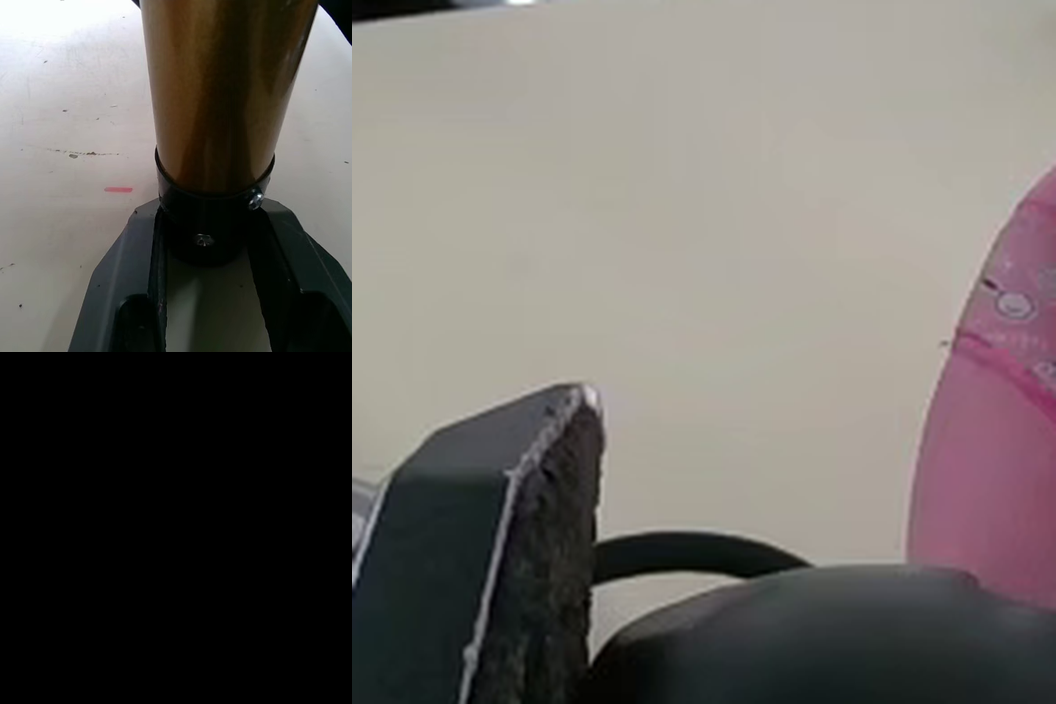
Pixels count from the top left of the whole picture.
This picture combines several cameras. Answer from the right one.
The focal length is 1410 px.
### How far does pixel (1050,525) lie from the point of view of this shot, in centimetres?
28.0 centimetres from the camera.

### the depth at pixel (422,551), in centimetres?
Somewhere near 7.2 centimetres.

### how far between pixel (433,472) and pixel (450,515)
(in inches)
0.2 inches

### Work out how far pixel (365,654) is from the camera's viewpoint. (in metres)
Looks like 0.066 metres.

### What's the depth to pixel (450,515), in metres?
I'd estimate 0.074 metres.

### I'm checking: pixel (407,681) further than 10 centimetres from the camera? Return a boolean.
False

